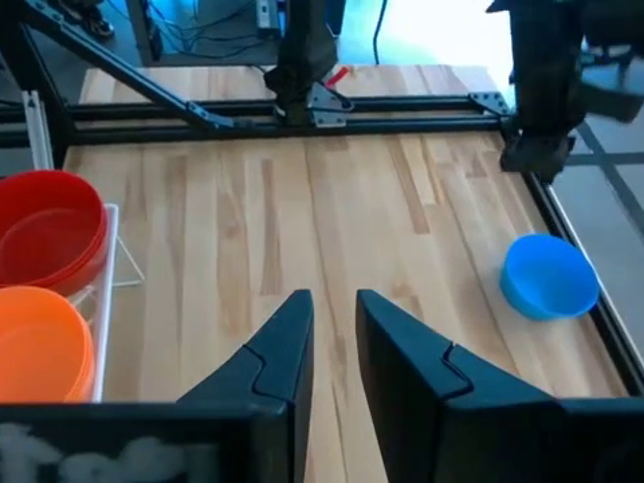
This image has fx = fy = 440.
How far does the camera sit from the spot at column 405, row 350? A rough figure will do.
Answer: approx. 76 millimeters
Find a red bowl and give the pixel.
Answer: column 27, row 228
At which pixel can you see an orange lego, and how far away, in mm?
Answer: not visible
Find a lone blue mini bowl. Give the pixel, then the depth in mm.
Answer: column 549, row 277, 611 millimeters
